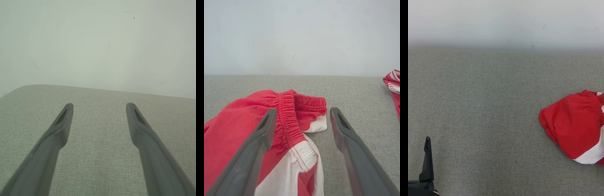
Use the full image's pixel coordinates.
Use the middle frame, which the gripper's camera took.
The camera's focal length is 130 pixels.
Q: What's the depth to the garment at x=242, y=130? In mm, please.
A: Somewhere near 126 millimetres.
Q: checking depth order, the surface at x=376, y=165 or the surface at x=245, y=118 nearer the camera?
A: The surface at x=376, y=165.
Q: What's the depth to the surface at x=371, y=185? In mm, please.
A: The camera is 53 millimetres from the surface at x=371, y=185.
Q: depth from camera for the surface at x=368, y=156
In mm, please.
A: 65 millimetres.
